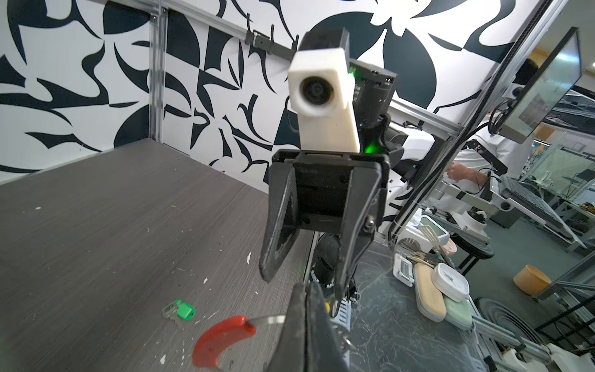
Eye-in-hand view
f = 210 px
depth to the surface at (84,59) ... 553 millimetres.
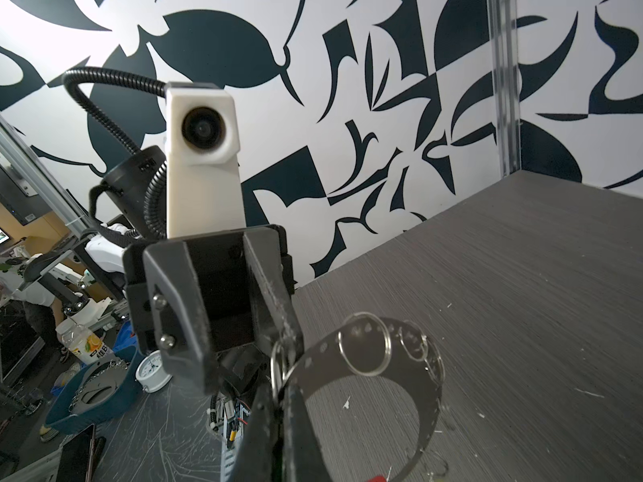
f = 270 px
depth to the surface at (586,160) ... 660 millimetres.
